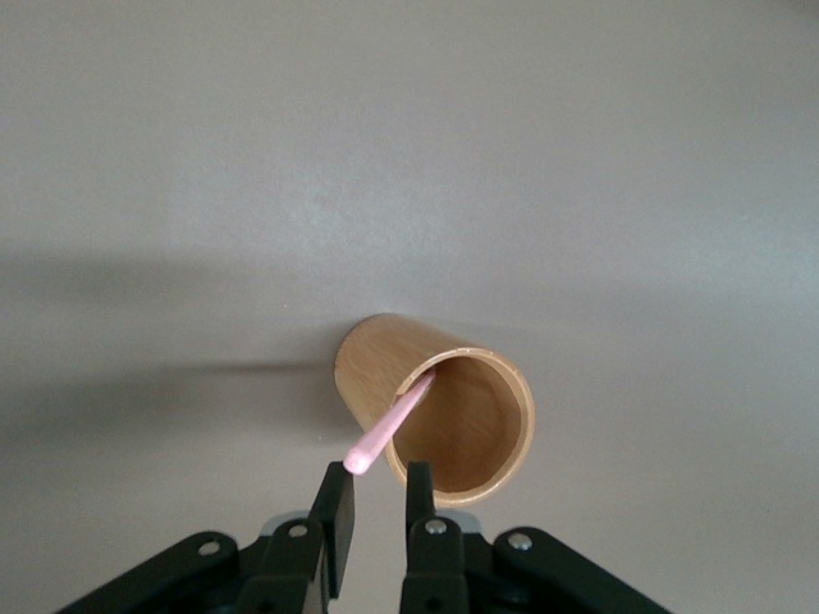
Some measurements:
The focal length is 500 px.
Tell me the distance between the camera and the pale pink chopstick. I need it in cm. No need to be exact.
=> 16 centimeters
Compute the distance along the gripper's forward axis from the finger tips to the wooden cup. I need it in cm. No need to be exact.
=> 12 centimeters
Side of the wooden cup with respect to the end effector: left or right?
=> right
